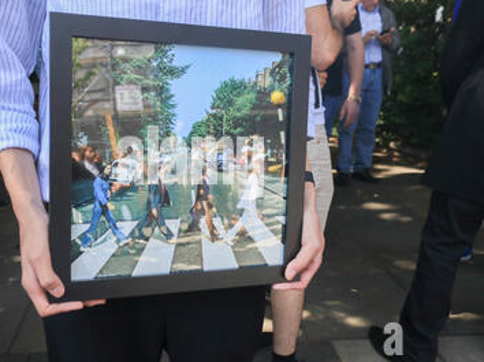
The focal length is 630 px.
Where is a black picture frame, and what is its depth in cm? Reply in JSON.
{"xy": [63, 146], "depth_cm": 90.0}
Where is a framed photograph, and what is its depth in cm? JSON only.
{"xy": [175, 156], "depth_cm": 96.4}
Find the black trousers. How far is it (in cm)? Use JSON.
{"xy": [162, 328], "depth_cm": 114.5}
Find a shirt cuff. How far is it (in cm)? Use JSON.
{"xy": [4, 134], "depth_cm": 98.3}
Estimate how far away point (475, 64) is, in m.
1.998
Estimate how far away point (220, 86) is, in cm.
97.2
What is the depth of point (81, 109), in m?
0.910
